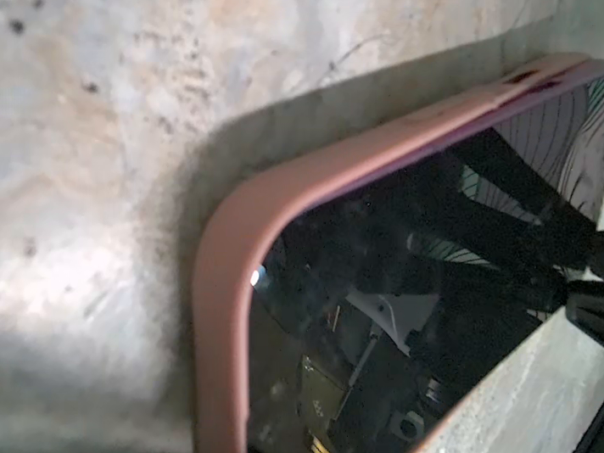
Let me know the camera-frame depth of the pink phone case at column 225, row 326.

78 millimeters

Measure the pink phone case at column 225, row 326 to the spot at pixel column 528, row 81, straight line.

98 millimeters

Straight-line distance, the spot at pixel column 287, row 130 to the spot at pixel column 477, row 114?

43 millimeters

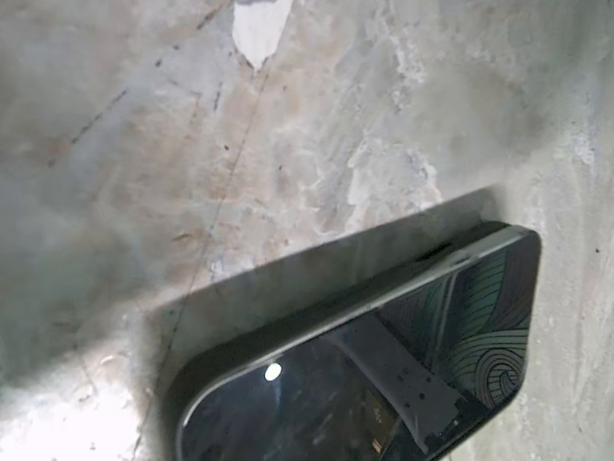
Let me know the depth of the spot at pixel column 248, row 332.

137 millimeters

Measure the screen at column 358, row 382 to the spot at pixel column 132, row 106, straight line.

100 millimeters

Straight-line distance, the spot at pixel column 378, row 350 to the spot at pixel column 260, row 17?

98 millimeters

